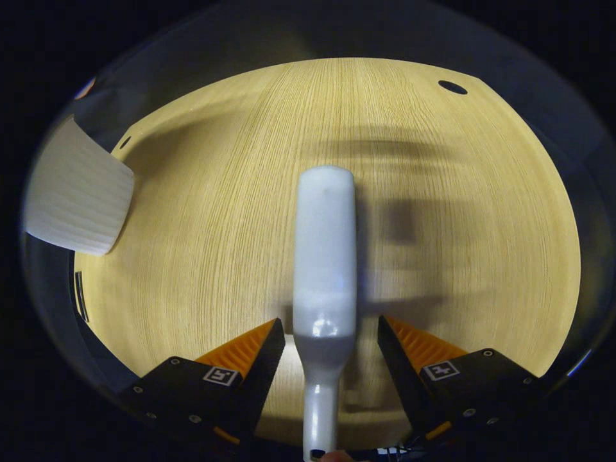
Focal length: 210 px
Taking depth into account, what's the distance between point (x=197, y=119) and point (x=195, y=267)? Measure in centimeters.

23.5

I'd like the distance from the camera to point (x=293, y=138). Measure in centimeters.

17.0

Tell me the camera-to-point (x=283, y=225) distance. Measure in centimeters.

14.7

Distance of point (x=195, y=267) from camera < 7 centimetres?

Nope.

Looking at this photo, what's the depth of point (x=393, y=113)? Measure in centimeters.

16.3

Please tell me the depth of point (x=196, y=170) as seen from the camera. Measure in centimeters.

18.2

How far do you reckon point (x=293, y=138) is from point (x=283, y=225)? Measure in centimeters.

9.4

